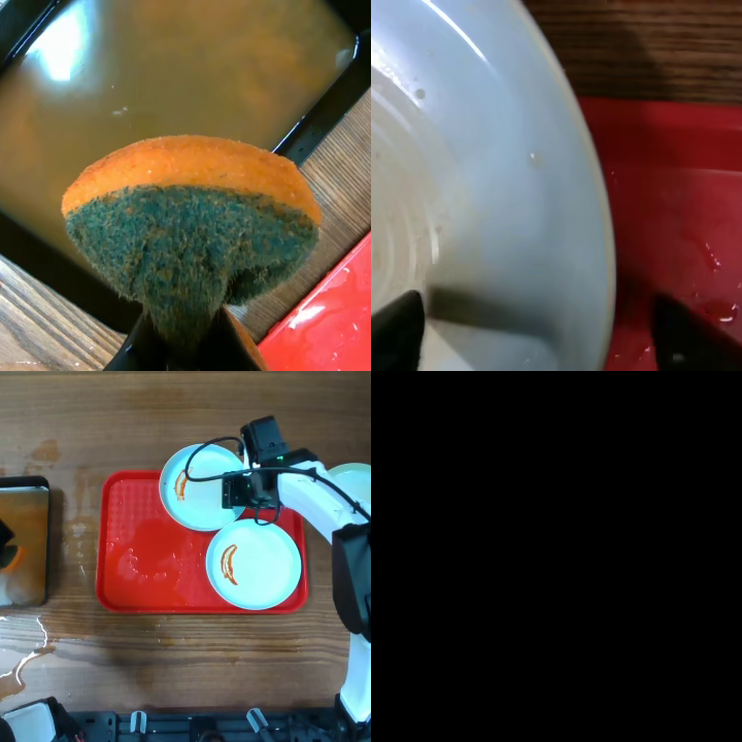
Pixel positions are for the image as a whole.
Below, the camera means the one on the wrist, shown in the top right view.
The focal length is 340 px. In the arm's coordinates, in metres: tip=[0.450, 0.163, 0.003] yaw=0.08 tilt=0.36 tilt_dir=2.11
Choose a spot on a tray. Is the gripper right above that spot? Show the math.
Tray: pixel (727, 227)
Where the gripper would land: (541, 295)
Error right in the picture ≈ 0.052 m
Error up in the picture ≈ 0.023 m
Picture right, in the arm's axes = (cos(yaw), sin(yaw)) = (cos(0.08), sin(0.08)) = (0.997, 0.080)
Picture up, in the arm's axes = (-sin(yaw), cos(yaw)) = (-0.080, 0.997)
Move = error right × picture right + error up × picture up = 0.052 × (0.997, 0.080) + 0.023 × (-0.080, 0.997) = (0.050, 0.027) m
Goal = tip + move = (0.450, 0.163) + (0.050, 0.027) = (0.500, 0.190) m
Distance to move = √(0.050² + 0.027²) = 0.057 m
Lined up (within 0.02 m)? 0.057 ≥ 0.02, so no
